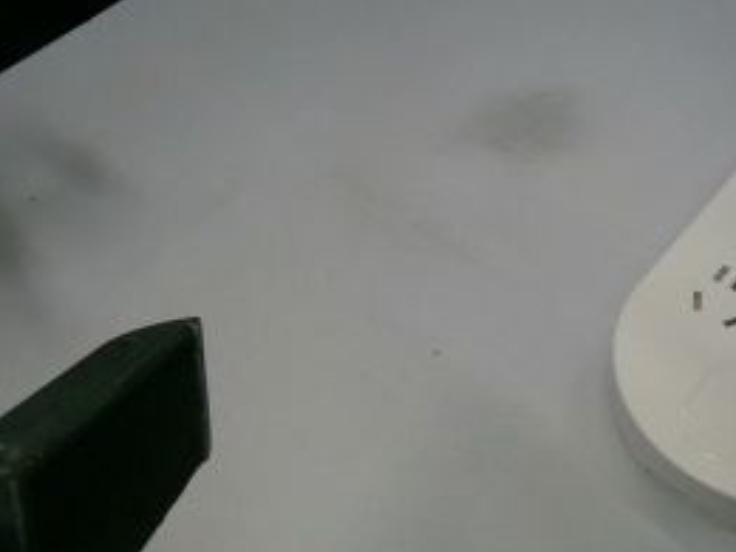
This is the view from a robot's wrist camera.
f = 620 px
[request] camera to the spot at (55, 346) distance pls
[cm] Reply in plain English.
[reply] That's 32.8 centimeters.
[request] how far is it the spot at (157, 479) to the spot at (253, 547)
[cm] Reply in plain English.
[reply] The distance is about 16.9 centimeters.
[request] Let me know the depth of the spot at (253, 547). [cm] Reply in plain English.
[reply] Estimated at 23.1 centimeters.
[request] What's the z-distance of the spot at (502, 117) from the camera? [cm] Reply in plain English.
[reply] 32.6 centimeters, roughly.
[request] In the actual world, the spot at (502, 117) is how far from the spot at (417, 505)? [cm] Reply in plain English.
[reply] Roughly 20.6 centimeters.
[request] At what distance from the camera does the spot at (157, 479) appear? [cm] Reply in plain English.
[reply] Depth: 8.0 centimeters.
